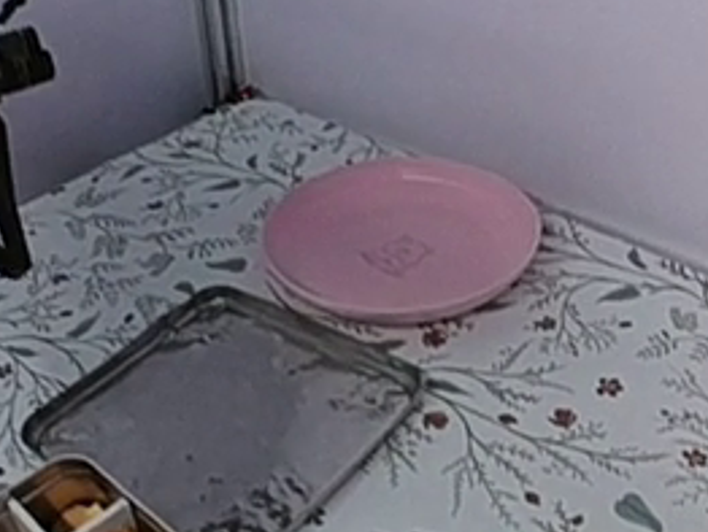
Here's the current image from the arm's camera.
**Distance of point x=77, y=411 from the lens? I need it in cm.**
55.2

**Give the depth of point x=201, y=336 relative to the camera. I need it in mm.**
606

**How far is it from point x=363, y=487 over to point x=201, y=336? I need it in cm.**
17.2

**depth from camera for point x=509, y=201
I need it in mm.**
677

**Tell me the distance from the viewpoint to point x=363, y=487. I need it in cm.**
49.3

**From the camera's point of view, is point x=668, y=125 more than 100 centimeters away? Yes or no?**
no

